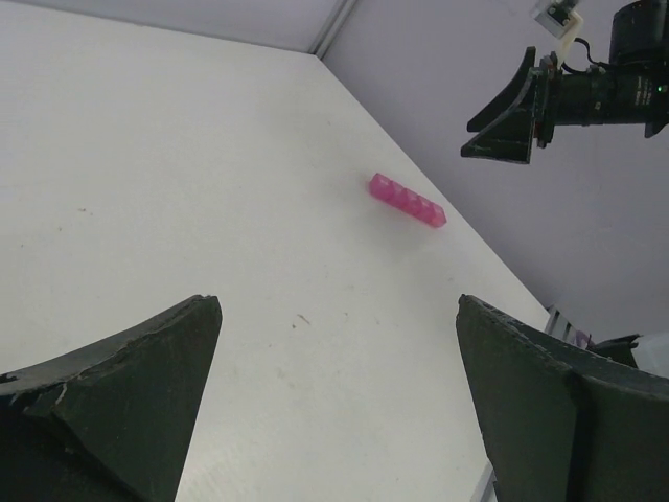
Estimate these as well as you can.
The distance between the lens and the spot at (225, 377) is 0.32 meters.
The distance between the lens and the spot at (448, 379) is 0.47 meters.
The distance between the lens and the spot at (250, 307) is 0.38 meters.
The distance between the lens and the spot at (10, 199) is 0.31 meters.
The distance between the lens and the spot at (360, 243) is 0.53 meters.
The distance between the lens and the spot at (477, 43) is 0.73 meters.
